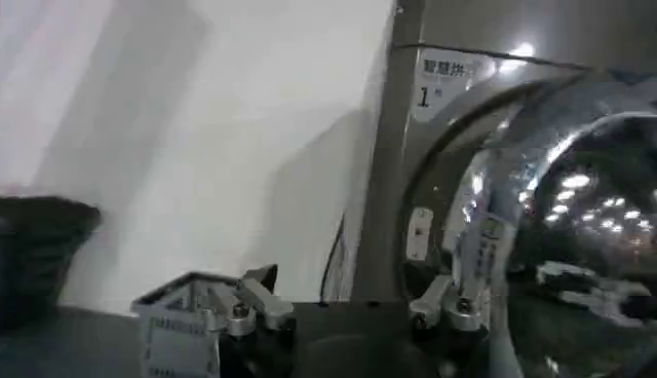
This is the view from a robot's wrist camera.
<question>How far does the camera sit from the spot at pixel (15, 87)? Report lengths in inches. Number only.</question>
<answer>50.3</answer>
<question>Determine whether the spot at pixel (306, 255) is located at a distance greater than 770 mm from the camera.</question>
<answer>yes</answer>
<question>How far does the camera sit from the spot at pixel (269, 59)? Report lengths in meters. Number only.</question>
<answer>1.289</answer>
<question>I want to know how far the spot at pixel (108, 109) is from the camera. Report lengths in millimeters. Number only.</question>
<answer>1283</answer>
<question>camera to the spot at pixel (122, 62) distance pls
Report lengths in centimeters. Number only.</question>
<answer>128.3</answer>
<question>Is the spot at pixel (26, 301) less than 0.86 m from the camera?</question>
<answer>no</answer>
